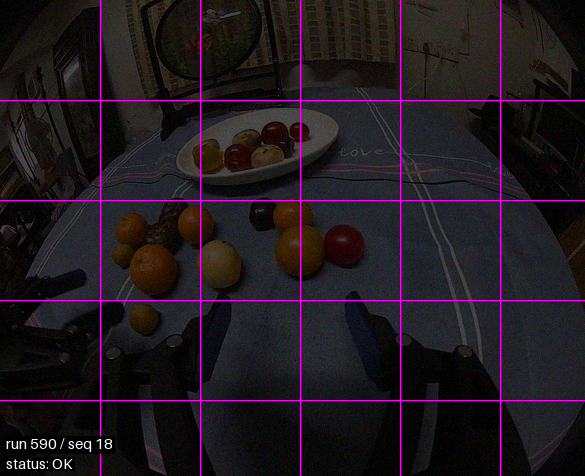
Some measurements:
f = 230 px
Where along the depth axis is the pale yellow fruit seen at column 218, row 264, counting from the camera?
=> 159 millimetres, roughly.
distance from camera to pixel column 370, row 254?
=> It's about 182 millimetres away.
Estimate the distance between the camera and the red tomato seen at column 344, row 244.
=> Close to 166 millimetres.
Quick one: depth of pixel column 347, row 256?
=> Around 167 millimetres.
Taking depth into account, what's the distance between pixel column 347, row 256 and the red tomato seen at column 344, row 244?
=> Roughly 9 millimetres.
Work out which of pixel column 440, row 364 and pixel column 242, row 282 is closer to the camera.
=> Going with pixel column 440, row 364.
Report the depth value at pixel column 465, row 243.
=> 169 millimetres from the camera.
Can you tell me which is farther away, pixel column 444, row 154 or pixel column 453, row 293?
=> Pixel column 444, row 154 sits farther back.
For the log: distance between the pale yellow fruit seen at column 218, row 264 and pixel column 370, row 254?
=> Somewhere around 123 millimetres.
